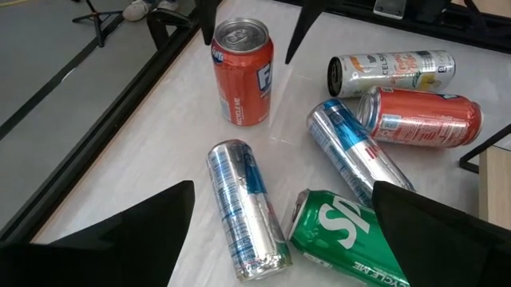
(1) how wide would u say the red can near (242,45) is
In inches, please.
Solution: It measures about 2.3 in.
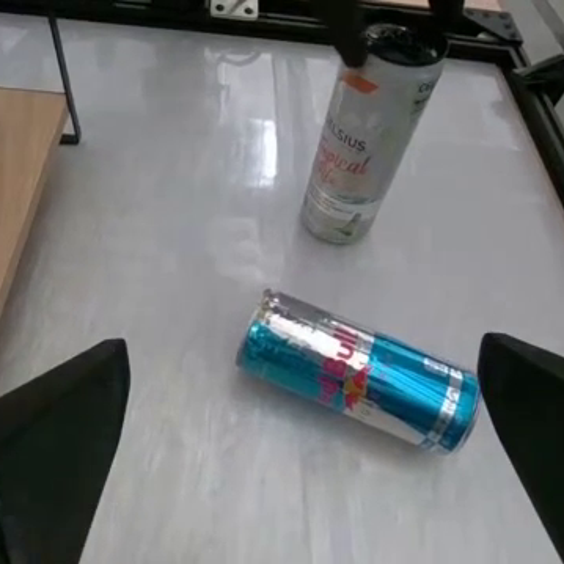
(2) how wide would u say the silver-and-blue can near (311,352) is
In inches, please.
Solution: It measures about 2.0 in.
